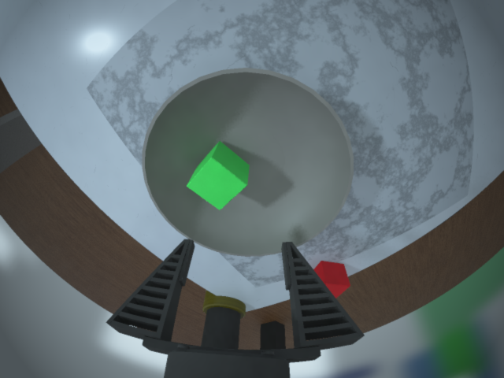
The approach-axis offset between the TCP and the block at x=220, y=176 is 2 inches.
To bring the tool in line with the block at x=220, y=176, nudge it left.
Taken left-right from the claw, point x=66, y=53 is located 8 inches to the left.
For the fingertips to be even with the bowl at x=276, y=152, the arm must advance 4 inches.
